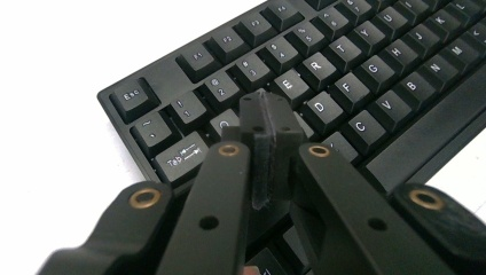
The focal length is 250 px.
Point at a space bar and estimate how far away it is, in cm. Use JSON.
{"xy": [392, 167], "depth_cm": 11.0}
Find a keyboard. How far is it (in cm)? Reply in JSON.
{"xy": [371, 64], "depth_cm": 12.7}
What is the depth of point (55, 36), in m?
0.157
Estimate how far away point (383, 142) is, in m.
0.117
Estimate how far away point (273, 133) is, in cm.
8.2
